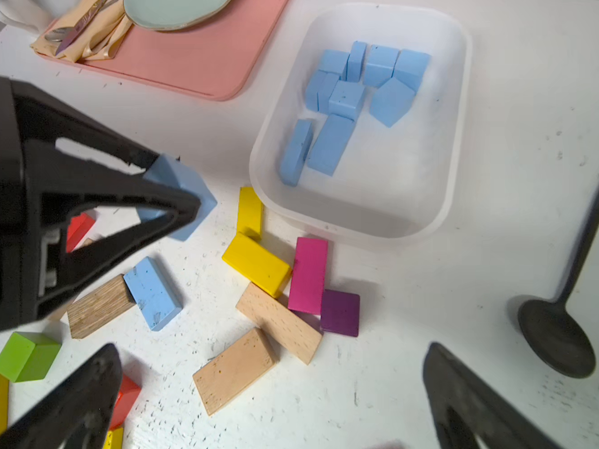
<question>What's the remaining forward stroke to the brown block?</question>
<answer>144 mm</answer>
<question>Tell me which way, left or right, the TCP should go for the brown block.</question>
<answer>left</answer>
